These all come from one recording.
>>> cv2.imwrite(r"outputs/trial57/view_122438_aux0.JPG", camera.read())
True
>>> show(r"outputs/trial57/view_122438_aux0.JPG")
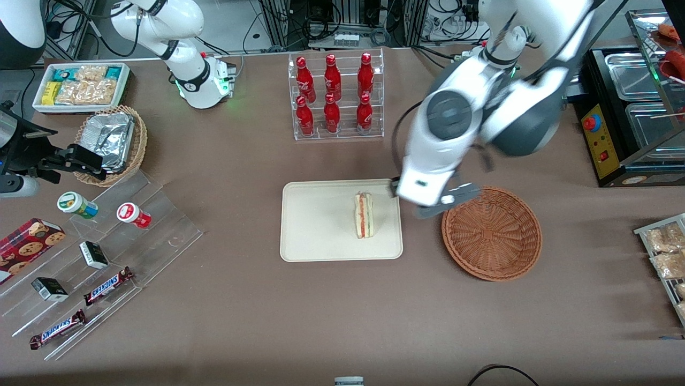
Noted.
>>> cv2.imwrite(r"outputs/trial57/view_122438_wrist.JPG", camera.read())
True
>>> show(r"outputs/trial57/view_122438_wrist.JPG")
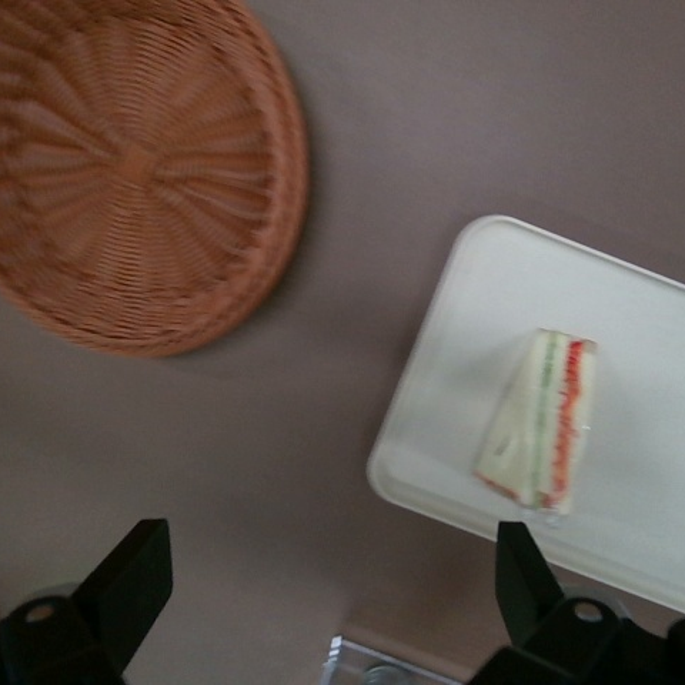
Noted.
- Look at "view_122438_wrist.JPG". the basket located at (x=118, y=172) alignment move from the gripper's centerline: left by 19.8 centimetres, up by 14.8 centimetres
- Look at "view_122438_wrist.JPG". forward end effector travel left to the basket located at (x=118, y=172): 31.4 centimetres
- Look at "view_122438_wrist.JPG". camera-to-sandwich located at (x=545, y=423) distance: 43.6 centimetres
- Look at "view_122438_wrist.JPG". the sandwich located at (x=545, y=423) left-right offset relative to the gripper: right by 14.5 centimetres
